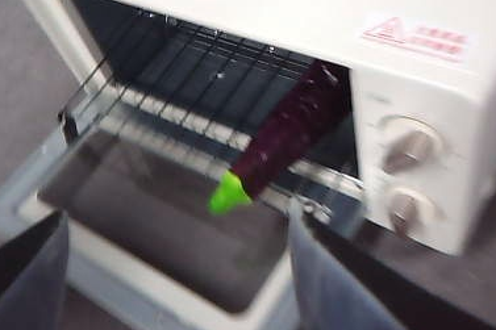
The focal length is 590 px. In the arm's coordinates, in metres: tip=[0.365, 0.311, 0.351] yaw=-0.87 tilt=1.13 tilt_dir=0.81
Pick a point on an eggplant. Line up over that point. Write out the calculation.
Eggplant: at (291, 129)
Where the gripper would land: below the picture
Error right in the picture ≈ 0.032 m
Error up in the picture ≈ 0.196 m
Picture right, in the arm's axes = (cos(yaw), sin(yaw)) = (cos(-0.87), sin(-0.87)) = (0.645, -0.764)
Picture up, in the arm's axes = (-sin(yaw), cos(yaw)) = (0.764, 0.645)
Move = error right * picture right + error up * picture up = 0.032 * (0.645, -0.764) + 0.196 * (0.764, 0.645) = (0.170, 0.102) m
Goal = tip + move = (0.365, 0.311) + (0.170, 0.102) = (0.535, 0.413) m
Distance to move = sqrt(0.170^2 + 0.102^2) = 0.198 m
Lined up already (within 0.02 m)? 0.198 >= 0.02, so no
